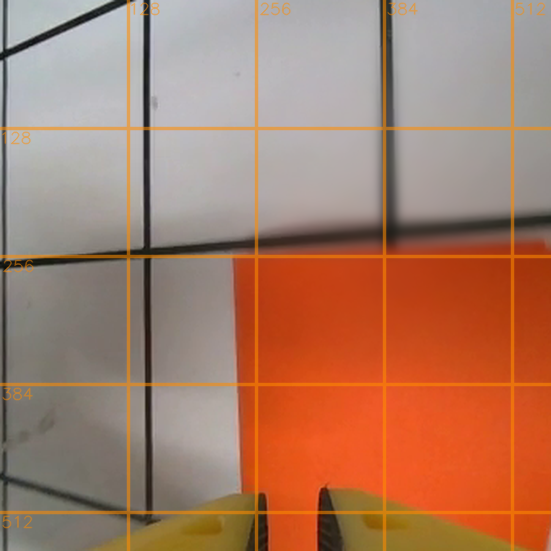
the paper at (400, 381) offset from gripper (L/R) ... 31 mm to the right.
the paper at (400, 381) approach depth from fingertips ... 75 mm.
